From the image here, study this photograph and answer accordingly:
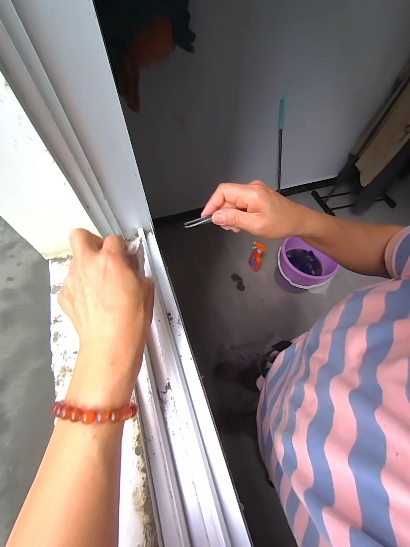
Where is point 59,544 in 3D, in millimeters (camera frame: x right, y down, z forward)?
(-74, 138, 106)

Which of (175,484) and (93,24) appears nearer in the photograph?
(93,24)

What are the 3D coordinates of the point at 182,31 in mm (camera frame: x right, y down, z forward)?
(-61, -650, 558)

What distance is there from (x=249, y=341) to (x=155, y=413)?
3.757ft

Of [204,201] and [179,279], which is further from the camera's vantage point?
[204,201]

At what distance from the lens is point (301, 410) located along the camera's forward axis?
0.20 metres

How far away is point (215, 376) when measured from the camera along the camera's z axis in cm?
110.1

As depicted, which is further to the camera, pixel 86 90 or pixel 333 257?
pixel 333 257

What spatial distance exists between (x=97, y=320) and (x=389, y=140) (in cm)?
193.7

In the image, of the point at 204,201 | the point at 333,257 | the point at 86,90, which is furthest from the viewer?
the point at 204,201

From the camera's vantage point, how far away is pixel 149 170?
1123mm

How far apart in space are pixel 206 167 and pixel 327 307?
1194mm

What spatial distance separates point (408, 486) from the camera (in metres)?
0.11

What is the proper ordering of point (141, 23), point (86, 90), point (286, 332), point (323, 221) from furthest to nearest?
point (286, 332) > point (141, 23) > point (323, 221) > point (86, 90)

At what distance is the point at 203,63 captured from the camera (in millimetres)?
690

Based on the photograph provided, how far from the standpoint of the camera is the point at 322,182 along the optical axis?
72.86 inches

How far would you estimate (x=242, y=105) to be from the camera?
997 millimetres

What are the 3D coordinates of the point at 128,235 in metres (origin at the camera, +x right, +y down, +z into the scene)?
(-0.122, -0.060, 0.331)

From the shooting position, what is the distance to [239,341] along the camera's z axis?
1.27 m

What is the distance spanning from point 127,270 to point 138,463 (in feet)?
0.64

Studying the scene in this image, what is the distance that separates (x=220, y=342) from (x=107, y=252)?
1.16 m

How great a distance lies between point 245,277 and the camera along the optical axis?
1.44m

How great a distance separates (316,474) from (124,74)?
90.4 cm
